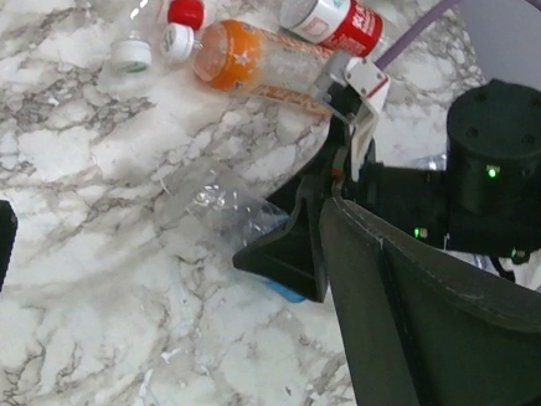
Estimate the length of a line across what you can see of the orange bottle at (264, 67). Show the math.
Physical size: about 5.5 cm
Edges: (258, 94), (272, 34)
Apparent size = sqrt((272 - 258)^2 + (94 - 34)^2) = 62 px
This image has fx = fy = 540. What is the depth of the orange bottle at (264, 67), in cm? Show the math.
Depth = focal length * physical size / apparent size = 540 * 5.5 / 62 = 47.9 cm
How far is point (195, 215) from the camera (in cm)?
47.5
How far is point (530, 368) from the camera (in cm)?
6.1
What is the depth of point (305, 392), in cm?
49.6
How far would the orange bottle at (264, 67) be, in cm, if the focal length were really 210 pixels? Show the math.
Depth = focal length * physical size / apparent size = 210 * 5.5 / 62 = 18.6 cm
